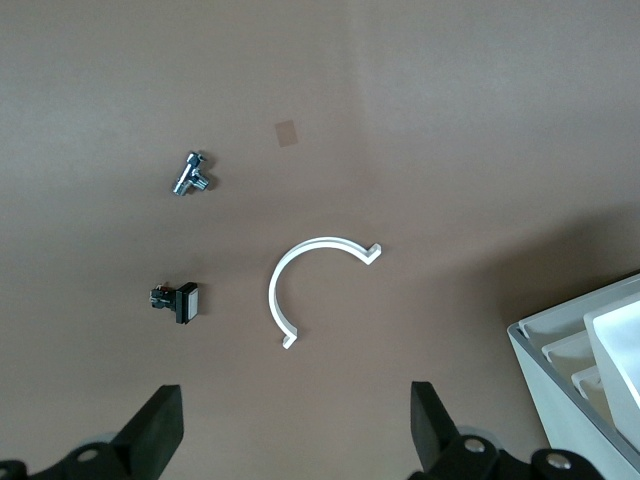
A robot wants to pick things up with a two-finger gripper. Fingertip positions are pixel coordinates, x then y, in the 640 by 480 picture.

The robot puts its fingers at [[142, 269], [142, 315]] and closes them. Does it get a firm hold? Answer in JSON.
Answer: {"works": false, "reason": "misses"}

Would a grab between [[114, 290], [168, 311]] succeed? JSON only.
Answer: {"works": false, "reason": "slips"}

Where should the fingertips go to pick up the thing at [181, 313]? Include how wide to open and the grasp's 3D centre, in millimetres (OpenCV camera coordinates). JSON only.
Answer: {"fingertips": [[174, 320], [175, 276]], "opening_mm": 69, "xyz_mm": [-209, 77, 545]}

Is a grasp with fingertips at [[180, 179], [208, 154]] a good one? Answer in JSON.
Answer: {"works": false, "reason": "finger_hits_object"}

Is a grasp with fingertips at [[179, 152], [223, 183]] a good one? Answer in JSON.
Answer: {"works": true}

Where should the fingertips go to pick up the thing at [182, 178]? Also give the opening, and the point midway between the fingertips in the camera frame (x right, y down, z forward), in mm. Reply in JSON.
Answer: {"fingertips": [[177, 166], [215, 189]], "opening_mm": 56, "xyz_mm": [-163, -86, 500]}

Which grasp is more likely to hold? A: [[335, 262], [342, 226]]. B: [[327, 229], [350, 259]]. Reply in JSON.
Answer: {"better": "A", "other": "slips"}

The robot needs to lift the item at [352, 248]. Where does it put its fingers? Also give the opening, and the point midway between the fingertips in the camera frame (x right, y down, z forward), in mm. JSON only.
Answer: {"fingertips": [[350, 260], [353, 235]], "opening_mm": 36, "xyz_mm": [39, 6, 530]}

